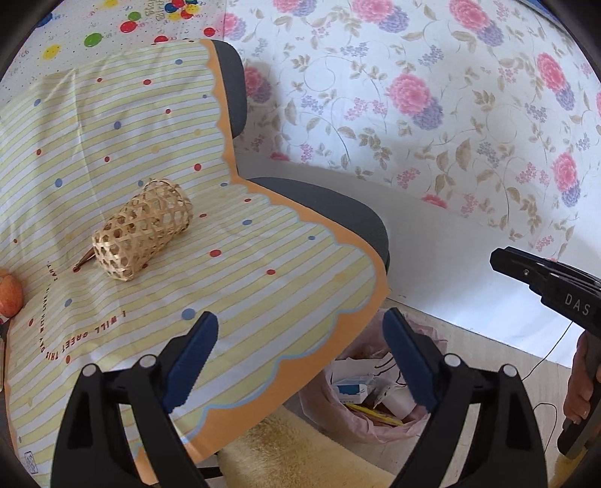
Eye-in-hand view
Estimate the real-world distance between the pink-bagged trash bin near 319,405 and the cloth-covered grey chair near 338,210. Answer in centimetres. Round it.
33cm

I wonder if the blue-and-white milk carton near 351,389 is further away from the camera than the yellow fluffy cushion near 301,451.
yep

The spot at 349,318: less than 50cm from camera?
yep

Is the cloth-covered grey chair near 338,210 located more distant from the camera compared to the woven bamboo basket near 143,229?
yep

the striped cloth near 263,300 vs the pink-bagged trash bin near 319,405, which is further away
the pink-bagged trash bin

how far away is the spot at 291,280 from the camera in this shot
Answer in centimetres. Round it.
25cm

